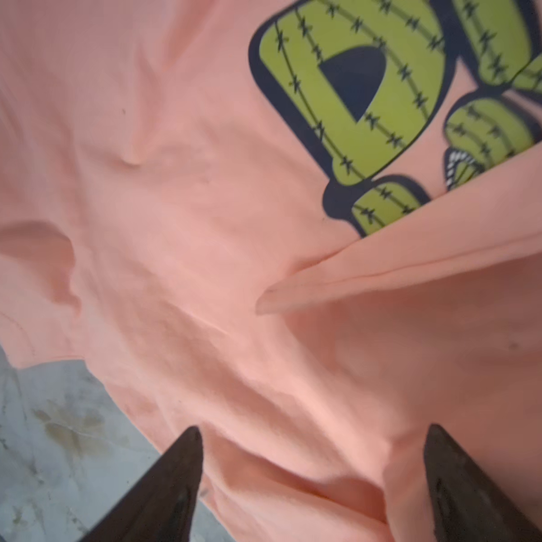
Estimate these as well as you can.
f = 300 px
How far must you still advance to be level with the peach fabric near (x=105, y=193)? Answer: 3.9 inches
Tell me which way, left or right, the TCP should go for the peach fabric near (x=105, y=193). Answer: left
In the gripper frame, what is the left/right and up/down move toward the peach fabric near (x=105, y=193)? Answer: left: 4.2 inches; up: 1.9 inches
